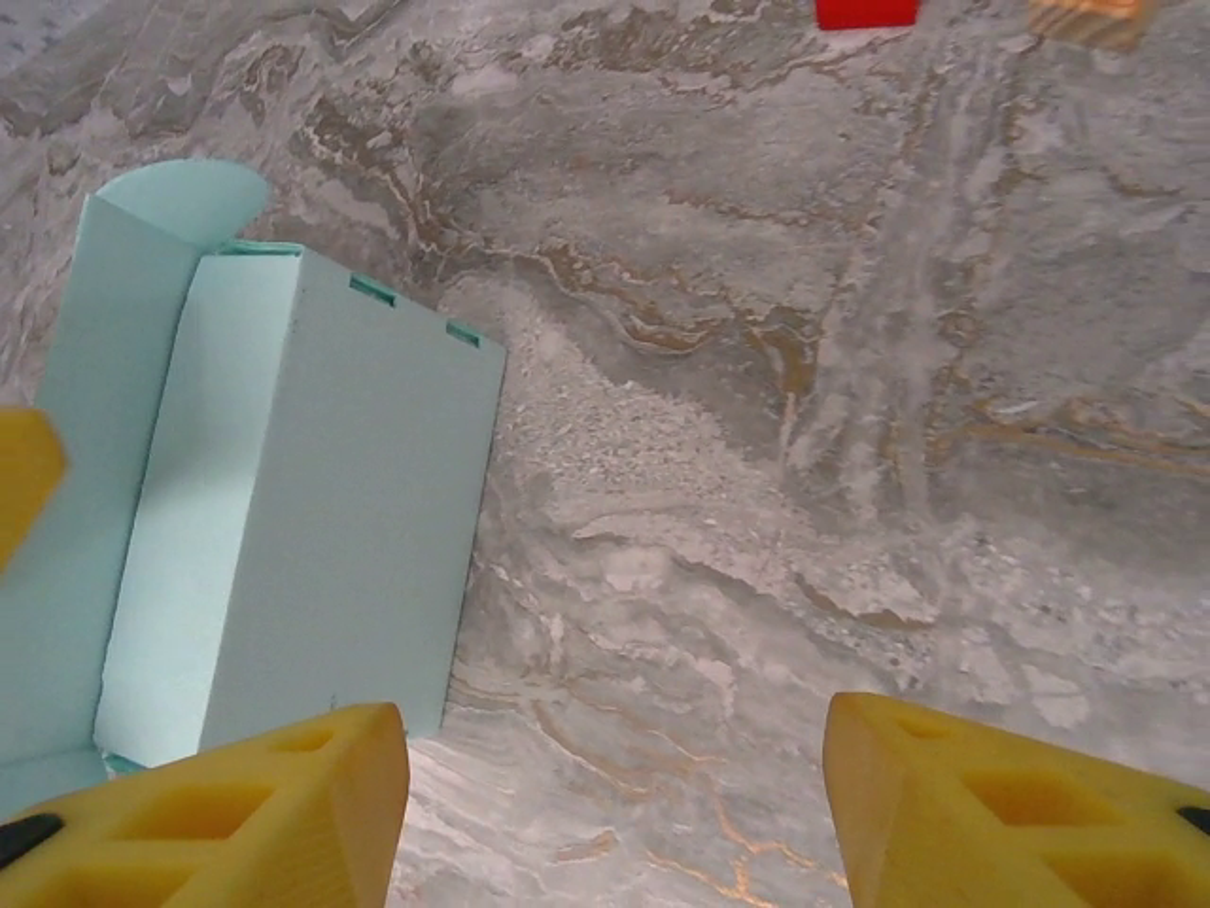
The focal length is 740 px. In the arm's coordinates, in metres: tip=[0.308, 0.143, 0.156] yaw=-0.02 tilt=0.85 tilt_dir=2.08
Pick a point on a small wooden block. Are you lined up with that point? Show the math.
Small wooden block: at (1123, 29)
Spot straight below the gripper: (860, 683)
Offset right in the image: about 0.091 m
Offset up in the image: about 0.169 m
Image right, in the arm's axes = (cos(yaw), sin(yaw)) = (cos(-0.02), sin(-0.02)) = (1.000, -0.020)
Image up, in the arm's axes = (-sin(yaw), cos(yaw)) = (0.020, 1.000)
Move = offset right * image right + offset up * image up = 0.091 * (1.000, -0.020) + 0.169 * (0.020, 1.000) = (0.094, 0.167) m
Target = tip + move = (0.308, 0.143) + (0.094, 0.167) = (0.402, 0.310) m
Length of the move = sqrt(0.094^2 + 0.167^2) = 0.192 m
Lined up (within 0.02 m)? 0.192 >= 0.02, so no
